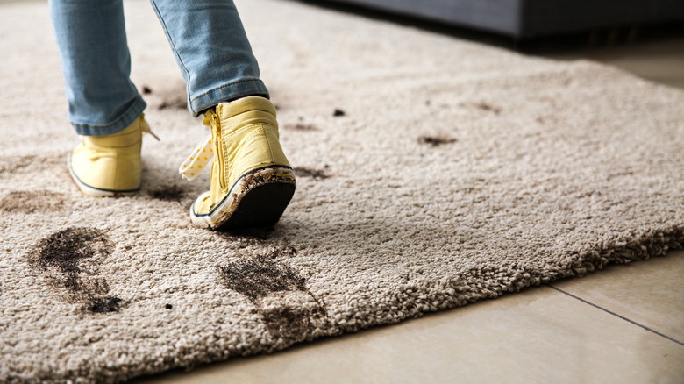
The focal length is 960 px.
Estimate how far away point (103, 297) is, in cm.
92.1
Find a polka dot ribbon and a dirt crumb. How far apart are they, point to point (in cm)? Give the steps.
Polka dot ribbon: at (197, 160), depth ≈ 105.8 cm
Dirt crumb: at (436, 140), depth ≈ 138.3 cm
Offset across the image ≈ 29.8 cm
Depth offset = 138.3 - 105.8 = 32.5 cm
Straight-line distance = sqrt(offset across the image^2 + depth offset^2) = sqrt(29.8^2 + 32.5^2) = 44.1 cm
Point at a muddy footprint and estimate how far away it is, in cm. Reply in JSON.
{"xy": [276, 295], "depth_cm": 93.2}
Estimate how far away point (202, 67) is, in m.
0.972
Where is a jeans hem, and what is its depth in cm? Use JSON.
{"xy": [227, 95], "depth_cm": 98.2}
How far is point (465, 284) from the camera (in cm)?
96.1
